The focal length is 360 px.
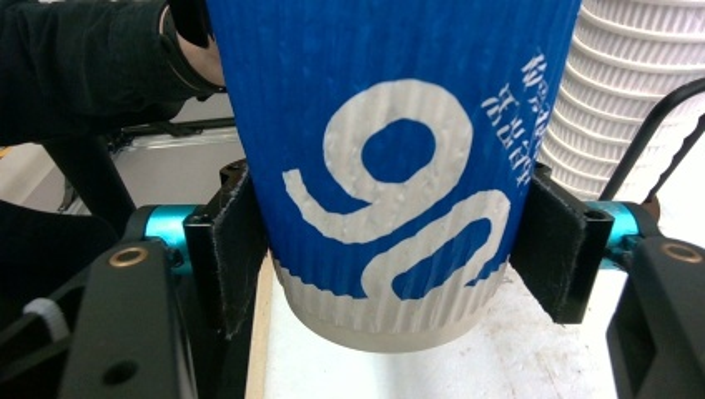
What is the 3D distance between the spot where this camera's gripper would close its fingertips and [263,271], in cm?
18.4

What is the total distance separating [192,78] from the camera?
9.50 inches

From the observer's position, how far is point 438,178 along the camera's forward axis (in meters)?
0.067

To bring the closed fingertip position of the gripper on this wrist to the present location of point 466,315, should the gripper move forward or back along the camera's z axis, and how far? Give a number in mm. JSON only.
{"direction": "back", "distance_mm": 22}

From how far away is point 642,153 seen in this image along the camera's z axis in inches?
8.00

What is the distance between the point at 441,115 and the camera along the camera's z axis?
6.1 centimetres

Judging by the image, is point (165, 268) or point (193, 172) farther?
point (193, 172)

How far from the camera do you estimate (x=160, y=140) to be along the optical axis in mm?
1367

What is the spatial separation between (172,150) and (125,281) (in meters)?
1.409

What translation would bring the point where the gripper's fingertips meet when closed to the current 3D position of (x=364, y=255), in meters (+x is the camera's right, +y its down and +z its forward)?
(-0.006, 0.005, -0.035)

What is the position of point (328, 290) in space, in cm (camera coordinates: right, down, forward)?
(-0.6, 2.1, 8.5)

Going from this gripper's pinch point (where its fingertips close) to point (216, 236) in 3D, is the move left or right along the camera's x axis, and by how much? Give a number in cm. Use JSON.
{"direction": "left", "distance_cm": 3.7}

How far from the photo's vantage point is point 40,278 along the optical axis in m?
0.297

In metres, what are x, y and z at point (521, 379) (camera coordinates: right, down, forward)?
(0.094, 0.102, 0.201)

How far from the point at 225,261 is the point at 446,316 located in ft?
0.175

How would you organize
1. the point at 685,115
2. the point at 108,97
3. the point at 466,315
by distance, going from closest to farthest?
the point at 466,315 → the point at 685,115 → the point at 108,97

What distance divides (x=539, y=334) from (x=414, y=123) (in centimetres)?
20.9

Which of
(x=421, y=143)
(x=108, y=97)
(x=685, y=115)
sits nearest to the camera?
(x=421, y=143)

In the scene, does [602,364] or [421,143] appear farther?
[602,364]

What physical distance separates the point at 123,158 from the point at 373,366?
1.411 meters

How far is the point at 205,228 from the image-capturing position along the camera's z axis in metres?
0.074

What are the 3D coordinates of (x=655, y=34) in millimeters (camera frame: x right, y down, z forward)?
(137, -74, 162)

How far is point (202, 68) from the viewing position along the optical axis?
229 mm

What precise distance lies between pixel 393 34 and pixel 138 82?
272mm

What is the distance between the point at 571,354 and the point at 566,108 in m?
0.144

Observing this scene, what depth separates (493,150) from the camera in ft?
0.216
